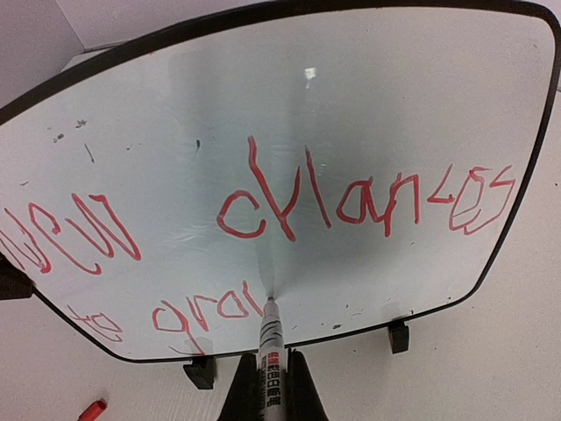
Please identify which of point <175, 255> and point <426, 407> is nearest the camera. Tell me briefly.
Point <175, 255>, by the look of it.
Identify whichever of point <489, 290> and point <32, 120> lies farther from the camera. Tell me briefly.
point <489, 290>
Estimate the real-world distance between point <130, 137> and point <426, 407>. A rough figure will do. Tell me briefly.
It's about 27 cm.
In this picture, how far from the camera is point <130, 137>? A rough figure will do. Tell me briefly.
Its depth is about 9 cm.
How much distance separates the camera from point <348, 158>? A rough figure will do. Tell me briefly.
Roughly 10 cm.
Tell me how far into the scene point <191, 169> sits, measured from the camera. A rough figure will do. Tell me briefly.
Around 10 cm.
